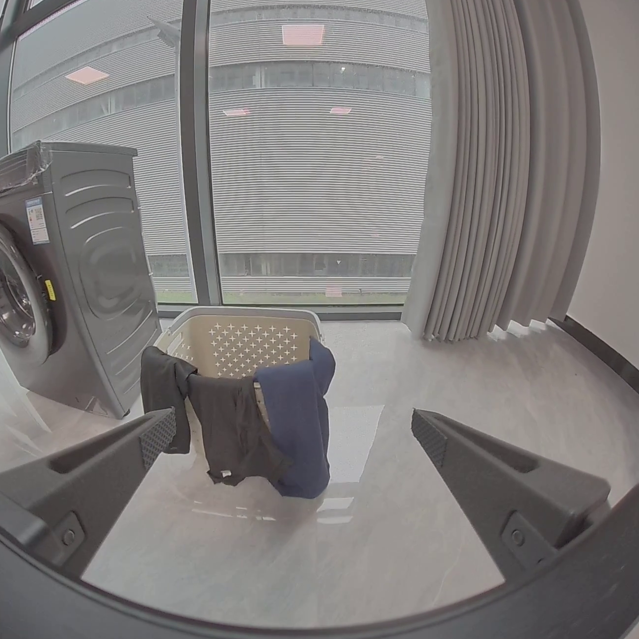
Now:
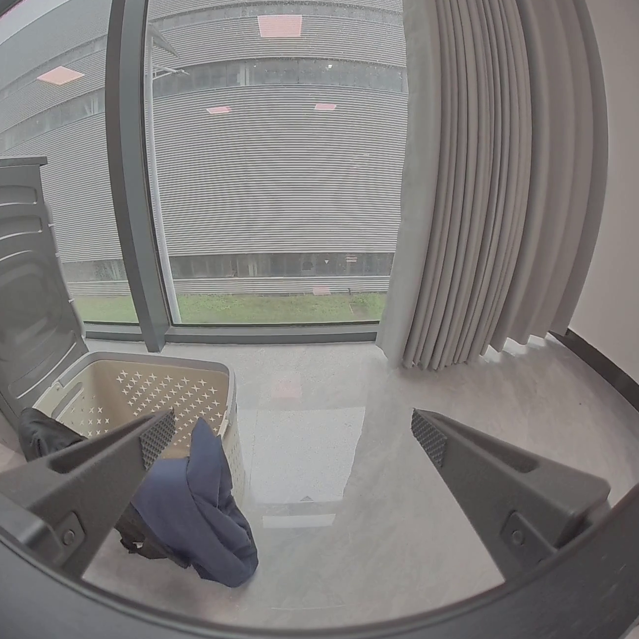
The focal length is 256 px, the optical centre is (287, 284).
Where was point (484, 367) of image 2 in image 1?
[491, 343]
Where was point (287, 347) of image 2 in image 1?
[325, 323]
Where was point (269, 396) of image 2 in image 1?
hidden
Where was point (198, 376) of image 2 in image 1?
[284, 324]
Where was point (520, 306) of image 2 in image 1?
[522, 292]
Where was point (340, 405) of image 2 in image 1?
[376, 365]
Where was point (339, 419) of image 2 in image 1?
[376, 375]
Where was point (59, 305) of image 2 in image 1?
[142, 276]
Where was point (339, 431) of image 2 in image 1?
[377, 384]
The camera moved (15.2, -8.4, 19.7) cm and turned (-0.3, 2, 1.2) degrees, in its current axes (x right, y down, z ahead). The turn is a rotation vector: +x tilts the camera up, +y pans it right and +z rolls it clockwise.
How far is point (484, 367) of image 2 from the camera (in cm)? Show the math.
Same point in image 1: (491, 343)
Lens distortion: too large to triangulate
Depth by eye ~ 87.4 cm
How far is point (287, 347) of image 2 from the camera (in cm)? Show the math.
Same point in image 1: (325, 323)
Lens distortion: small
Without the rotation = (325, 323) rotated by (0.3, -2, -1.2) degrees = (317, 321)
Disparity in x = 317 - 287 = 30 px
Pixels from centre = 317 - 287 = 30 px
Depth = (focal length * move right - pixels from centre * move ahead) / disparity = (256 * 15.2 - 30 * 19.7) / 30 = (3891.2 - 591) / 30 = 3300.2 / 30 = 110.0 cm
